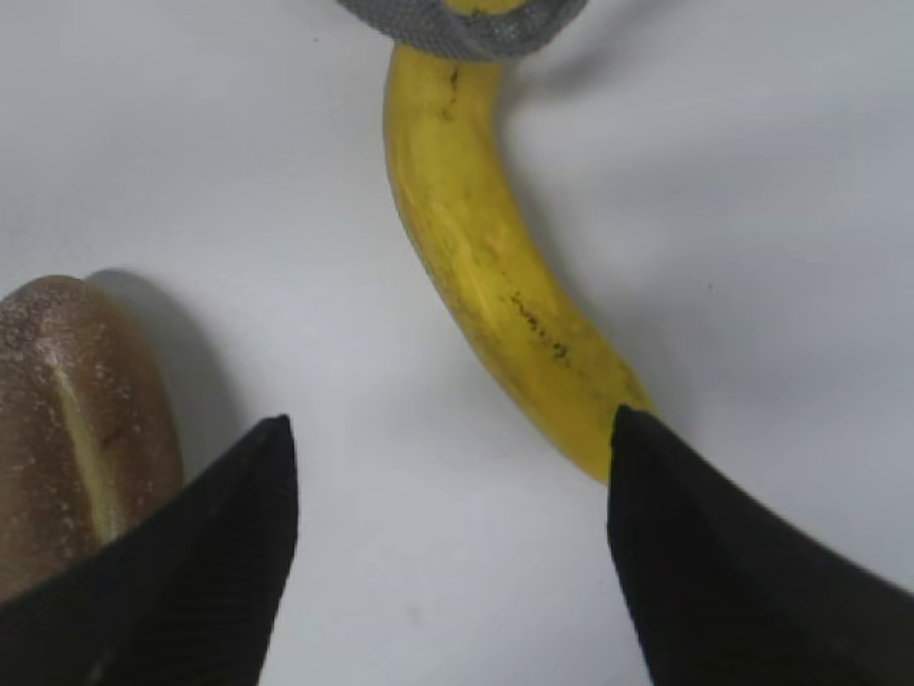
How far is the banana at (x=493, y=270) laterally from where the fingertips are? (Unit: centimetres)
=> Compared with the fingertips, the banana at (x=493, y=270) sits off to the side by 1.4 cm right.
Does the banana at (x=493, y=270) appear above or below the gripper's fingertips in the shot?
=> The banana at (x=493, y=270) appears above the gripper's fingertips in the shot.
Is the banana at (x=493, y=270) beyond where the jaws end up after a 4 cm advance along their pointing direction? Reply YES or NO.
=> YES
